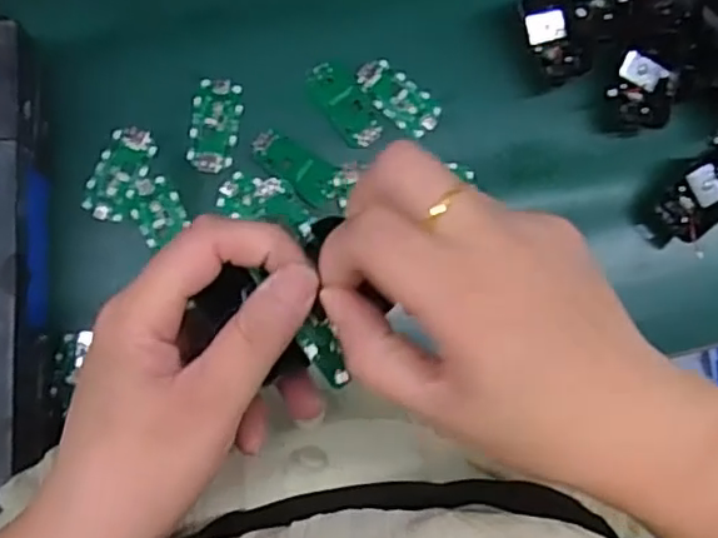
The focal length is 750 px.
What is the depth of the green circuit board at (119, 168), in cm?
50.4
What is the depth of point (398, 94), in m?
0.535
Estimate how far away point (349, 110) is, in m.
0.523
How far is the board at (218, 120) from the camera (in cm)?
51.7
